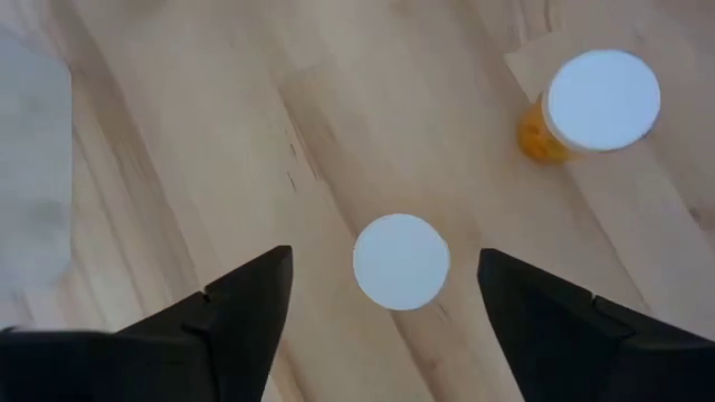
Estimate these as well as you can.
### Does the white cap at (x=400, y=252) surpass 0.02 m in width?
yes

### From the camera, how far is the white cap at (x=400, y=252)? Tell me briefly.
The white cap at (x=400, y=252) appears at a camera distance of 173 mm.

